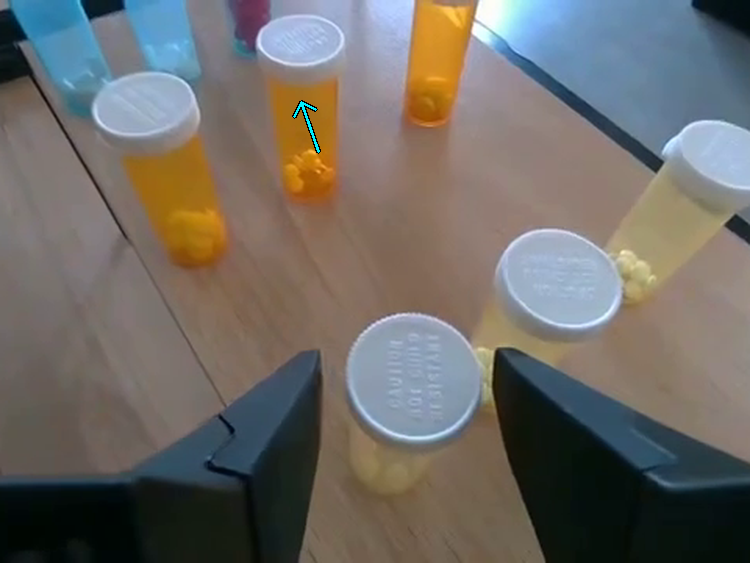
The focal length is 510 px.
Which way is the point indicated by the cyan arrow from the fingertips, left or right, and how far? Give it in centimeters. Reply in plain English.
The left/right displacement of the point indicated by the cyan arrow relative to the tool tip is 3.1 centimeters to the left.
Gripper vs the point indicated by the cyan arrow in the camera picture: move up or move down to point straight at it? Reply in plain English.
For pointing at the point indicated by the cyan arrow, the required shift in the wrist image is up.
